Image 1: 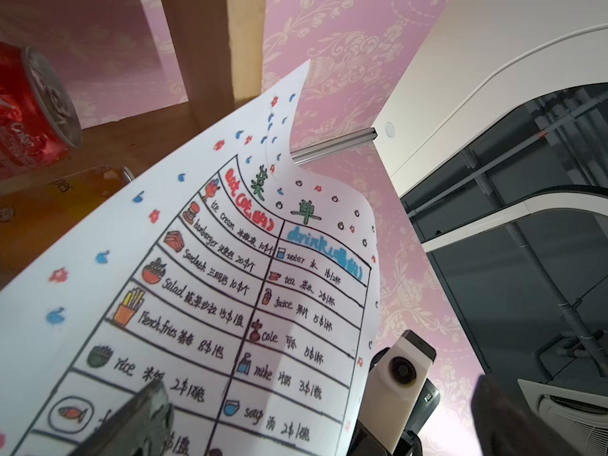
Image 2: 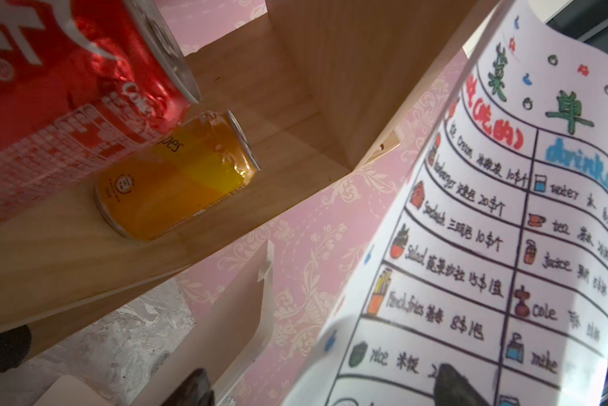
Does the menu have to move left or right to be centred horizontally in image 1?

Right

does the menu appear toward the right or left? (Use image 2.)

Right

